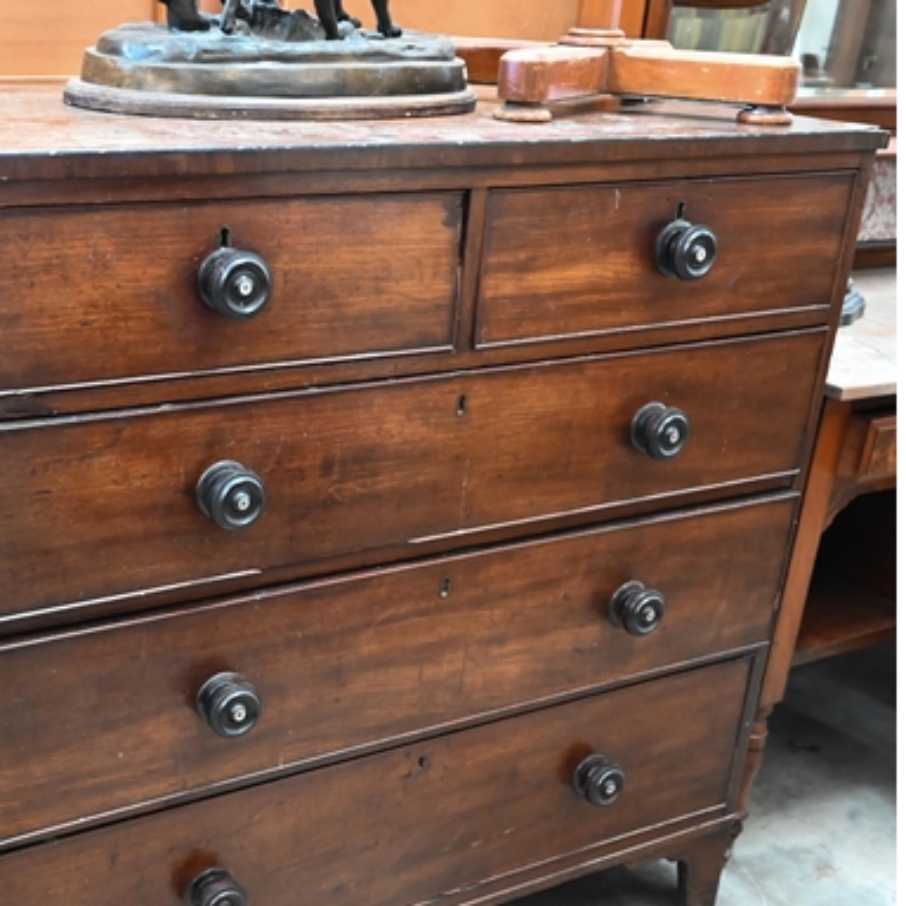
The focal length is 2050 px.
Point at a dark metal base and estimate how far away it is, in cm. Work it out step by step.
Location: (272, 76)
Opposite edges: (69, 81), (465, 81)
Span in the image = 465 - 69 = 396 px
True span ≈ 41.0 cm
Depth = focal length · true span / span in the image = 2050 · 41.0 / 396 = 212.2 cm
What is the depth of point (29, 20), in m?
2.469
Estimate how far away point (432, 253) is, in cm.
209.9
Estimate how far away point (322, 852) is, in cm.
236.3
